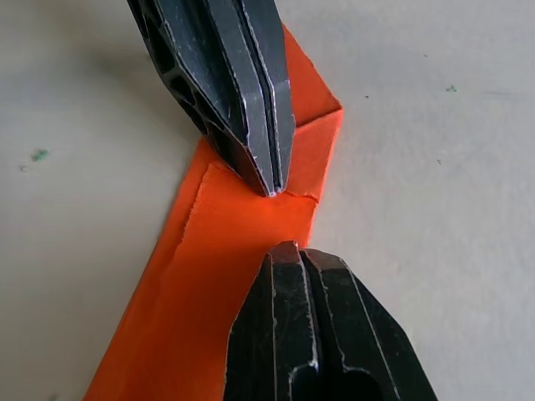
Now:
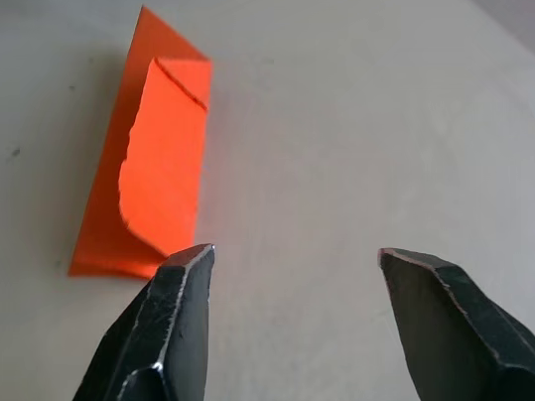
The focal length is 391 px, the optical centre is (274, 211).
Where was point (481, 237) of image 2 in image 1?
out of view
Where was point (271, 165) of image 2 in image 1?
[432, 251]
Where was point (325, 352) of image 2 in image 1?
out of view
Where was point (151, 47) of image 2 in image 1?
moved
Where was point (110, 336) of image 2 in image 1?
on the gripper
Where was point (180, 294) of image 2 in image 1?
on the gripper
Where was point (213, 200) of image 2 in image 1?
hidden
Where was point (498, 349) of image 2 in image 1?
on the gripper
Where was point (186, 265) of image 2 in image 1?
on the gripper
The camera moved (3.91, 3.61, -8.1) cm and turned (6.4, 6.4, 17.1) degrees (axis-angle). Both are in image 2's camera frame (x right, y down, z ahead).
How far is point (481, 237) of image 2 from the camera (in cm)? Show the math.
Match in image 1: out of view, so can't triangulate
Depth ≈ 18.4 cm
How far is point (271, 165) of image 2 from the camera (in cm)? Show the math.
Match in image 1: (432, 251)
Lens distortion: small
Without the rotation = (432, 251) rotated by (-6.4, -6.4, -17.1) degrees = (396, 252)
Parallax in x = 396 - 271 = 125 px
Pixels from centre = 396 - 274 = 122 px
Depth = (focal length * move right - pixels from centre * move ahead) / parallax = (391 * 3.91 - 122 * (-8.1)) / 125 = (1528.81 - (-988.2)) / 125 = 2517.01 / 125 = 20.1 cm
